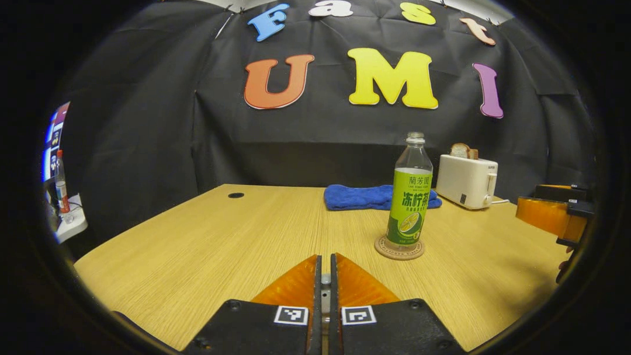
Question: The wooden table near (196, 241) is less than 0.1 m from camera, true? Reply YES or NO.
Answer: NO

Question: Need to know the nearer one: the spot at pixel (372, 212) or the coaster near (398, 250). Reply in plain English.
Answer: Going with the coaster near (398, 250).

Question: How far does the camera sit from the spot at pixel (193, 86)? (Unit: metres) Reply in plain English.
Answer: That's 0.672 m.

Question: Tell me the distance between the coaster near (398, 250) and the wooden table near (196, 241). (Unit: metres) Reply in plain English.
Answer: Somewhere around 0.352 m.

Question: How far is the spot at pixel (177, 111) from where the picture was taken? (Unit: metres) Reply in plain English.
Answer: About 0.633 m from the camera.

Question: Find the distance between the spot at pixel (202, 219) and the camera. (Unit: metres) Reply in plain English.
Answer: Around 0.375 m.

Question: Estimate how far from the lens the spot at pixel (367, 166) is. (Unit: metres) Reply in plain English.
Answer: About 0.629 m.

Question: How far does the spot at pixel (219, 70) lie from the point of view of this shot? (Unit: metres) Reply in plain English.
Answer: It's roughly 0.685 m from the lens.

